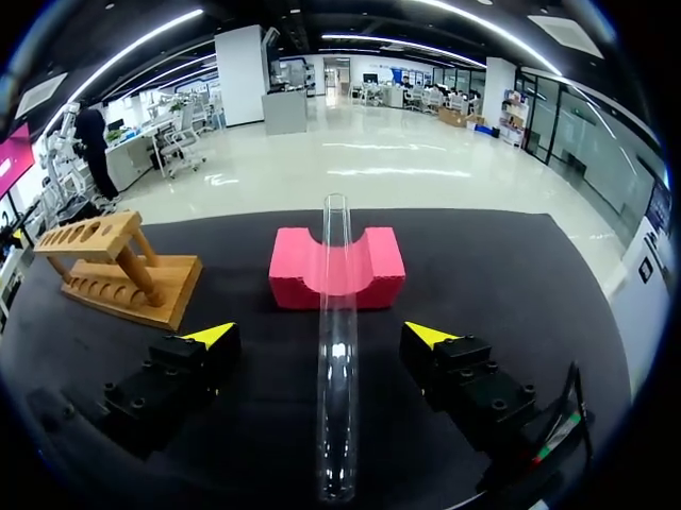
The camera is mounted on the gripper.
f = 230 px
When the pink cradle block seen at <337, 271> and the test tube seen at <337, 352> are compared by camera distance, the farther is the pink cradle block.
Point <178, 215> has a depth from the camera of 171.6 centimetres.
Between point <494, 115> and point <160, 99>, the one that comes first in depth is point <160, 99>.
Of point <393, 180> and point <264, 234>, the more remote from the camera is point <393, 180>.
